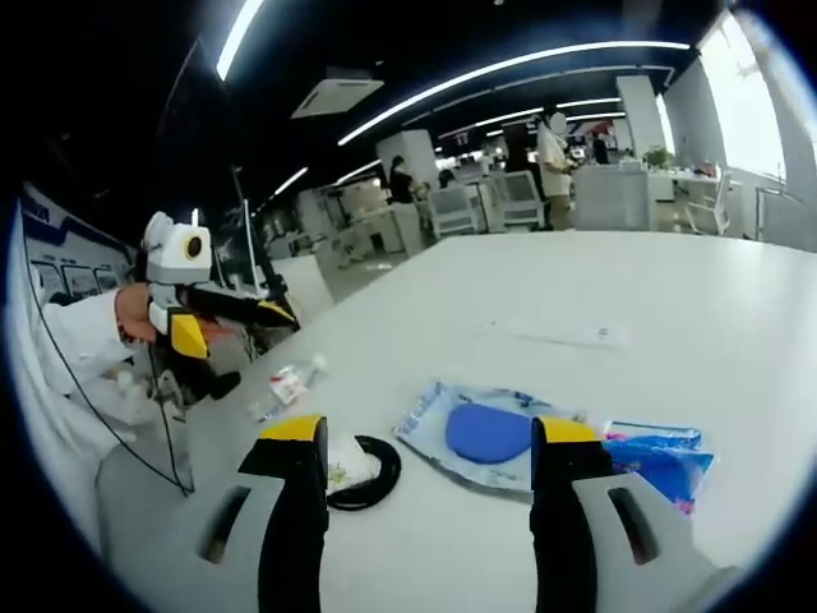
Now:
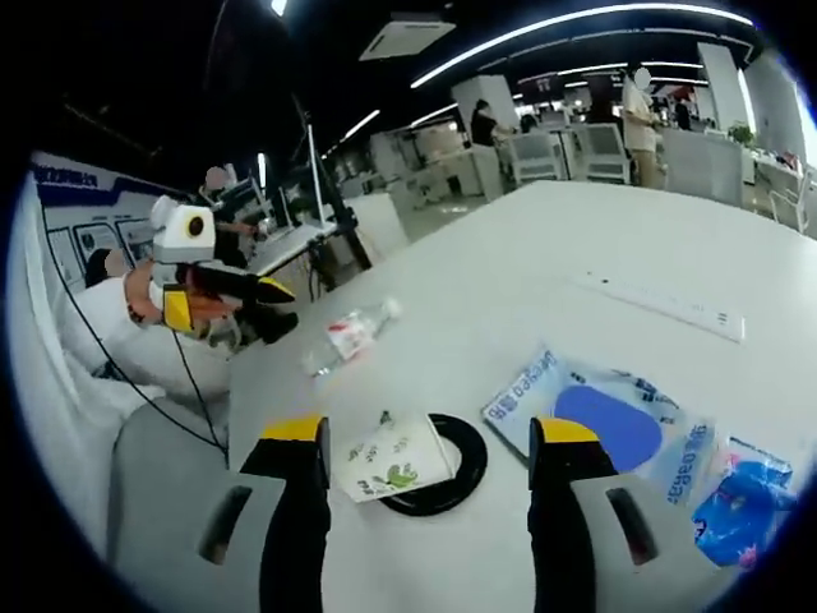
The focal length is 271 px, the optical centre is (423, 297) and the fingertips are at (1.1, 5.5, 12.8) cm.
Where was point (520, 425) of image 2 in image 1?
[422, 437]
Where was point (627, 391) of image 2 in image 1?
[507, 402]
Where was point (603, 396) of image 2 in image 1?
[486, 409]
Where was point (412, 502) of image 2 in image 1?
[348, 500]
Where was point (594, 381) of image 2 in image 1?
[478, 399]
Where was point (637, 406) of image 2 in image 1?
[516, 412]
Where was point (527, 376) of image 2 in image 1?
[424, 401]
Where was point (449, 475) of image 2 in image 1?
[372, 476]
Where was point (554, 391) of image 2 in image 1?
[446, 410]
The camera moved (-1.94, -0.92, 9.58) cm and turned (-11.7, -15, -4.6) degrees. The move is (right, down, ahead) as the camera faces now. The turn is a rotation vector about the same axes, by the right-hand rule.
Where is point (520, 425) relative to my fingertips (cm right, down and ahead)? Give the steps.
Match in image 1: (422, 437)
Lens distortion: large, but it mostly cancels out here
Corrected for the turn = (422, 437) rotated by (11.7, 15, 4.6) degrees = (483, 378)
Shift in y = 378 - 425 = -47 px
Pixels from centre = 378 - 297 = 81 px
Depth = (focal length * move down - pixels from centre * move ahead) / shift = (271 * (-0.92) - 81 * 9.58) / (-47) = (-249.32 - 775.98) / (-47) = -1025.3 / (-47) = 21.8 cm
Right of the camera ≈ 8.9 cm
Down from the camera ≈ 11.9 cm
From the fingertips = (right, down, depth) - fingertips = (8.9, 11.9, 21.8) - (1.1, 5.5, 12.8) = (7.8, 6.4, 9.0) cm
Is that point where the fingertips would close? no
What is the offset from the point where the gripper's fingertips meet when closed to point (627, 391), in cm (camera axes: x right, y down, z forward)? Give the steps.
Match in image 1: (507, 402)
Lens distortion: too large to triangulate
Depth ≈ 18.8 cm
Right of the camera ≈ 19.1 cm
Down from the camera ≈ 8.8 cm
From the fingertips = (right, down, depth) - fingertips = (19.1, 8.8, 18.8) - (1.1, 5.5, 12.8) = (18.0, 3.3, 6.0) cm
Is that point where the fingertips would close? no
